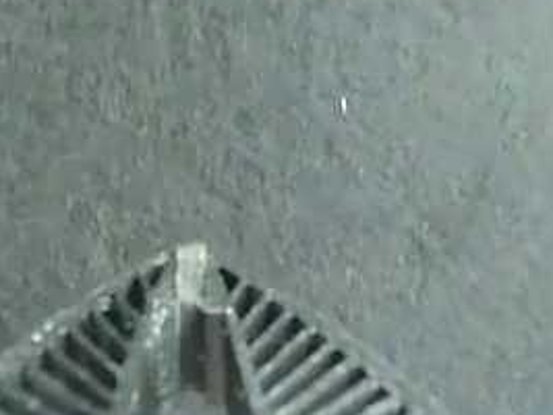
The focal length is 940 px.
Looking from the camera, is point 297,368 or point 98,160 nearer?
point 297,368

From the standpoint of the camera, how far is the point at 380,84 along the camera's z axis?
150mm

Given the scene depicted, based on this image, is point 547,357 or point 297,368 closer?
point 297,368

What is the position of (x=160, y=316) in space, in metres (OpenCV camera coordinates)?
(-0.014, 0.013, 0.113)

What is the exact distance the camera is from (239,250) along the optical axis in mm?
146

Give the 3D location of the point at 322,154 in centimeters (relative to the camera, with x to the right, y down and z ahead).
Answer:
(0.7, -0.8, 14.8)

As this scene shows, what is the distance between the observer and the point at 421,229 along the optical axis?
0.15 meters

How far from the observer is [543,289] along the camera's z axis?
14.8cm

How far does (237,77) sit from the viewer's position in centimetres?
14.8

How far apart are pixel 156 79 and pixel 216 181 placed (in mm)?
19

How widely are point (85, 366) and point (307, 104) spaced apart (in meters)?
0.06

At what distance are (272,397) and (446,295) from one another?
5.6cm

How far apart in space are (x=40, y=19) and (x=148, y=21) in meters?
0.02

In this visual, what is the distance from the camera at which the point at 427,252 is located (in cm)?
14.8

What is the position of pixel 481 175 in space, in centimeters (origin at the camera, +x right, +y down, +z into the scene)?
(3.2, -0.5, 14.9)

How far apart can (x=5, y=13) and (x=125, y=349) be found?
67 millimetres

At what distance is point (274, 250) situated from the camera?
0.481ft

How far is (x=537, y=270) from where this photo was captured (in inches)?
5.84

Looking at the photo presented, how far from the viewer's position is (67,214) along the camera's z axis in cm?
14.5

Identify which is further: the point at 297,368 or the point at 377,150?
the point at 377,150
